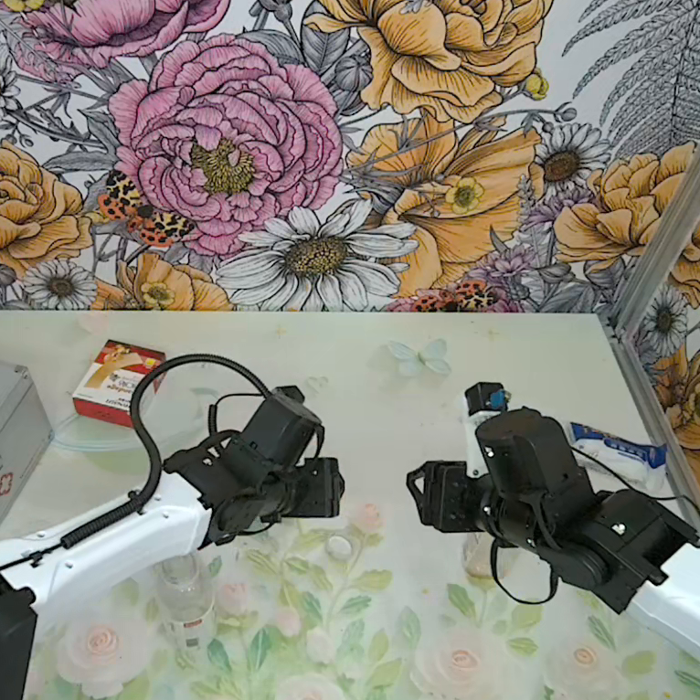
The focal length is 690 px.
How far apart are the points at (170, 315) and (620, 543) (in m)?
0.91
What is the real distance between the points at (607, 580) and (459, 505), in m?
0.17
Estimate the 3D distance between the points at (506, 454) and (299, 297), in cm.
72.0
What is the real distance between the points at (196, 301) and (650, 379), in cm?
81.3
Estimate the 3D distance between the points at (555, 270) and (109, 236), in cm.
76.2
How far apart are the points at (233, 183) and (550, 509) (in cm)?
70.9
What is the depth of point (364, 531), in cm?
97.9
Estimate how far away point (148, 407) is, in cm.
111.2
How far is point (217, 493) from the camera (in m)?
0.59
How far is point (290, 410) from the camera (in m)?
0.65
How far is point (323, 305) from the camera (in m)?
1.27
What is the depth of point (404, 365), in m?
1.19
